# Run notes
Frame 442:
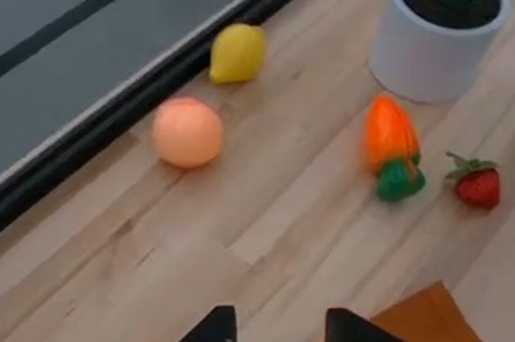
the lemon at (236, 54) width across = 4.6 centimetres.
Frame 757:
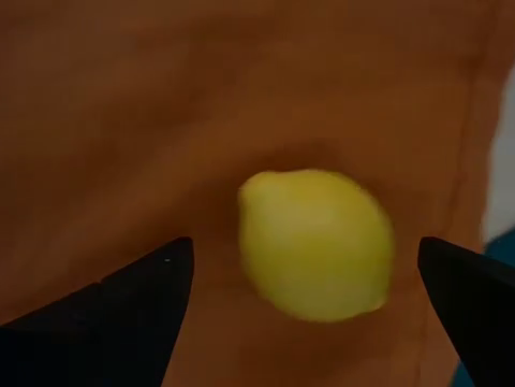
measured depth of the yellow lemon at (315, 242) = 9.6 centimetres.
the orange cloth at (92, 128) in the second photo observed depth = 10.2 centimetres.
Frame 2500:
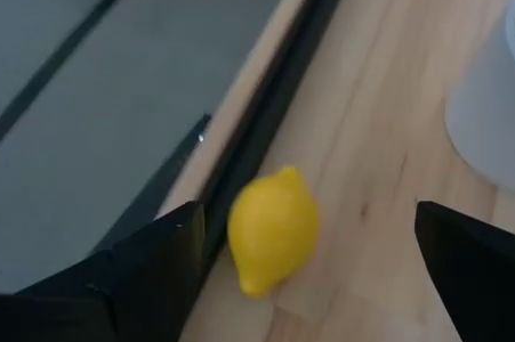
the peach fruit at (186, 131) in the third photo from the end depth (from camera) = 38.3 centimetres.
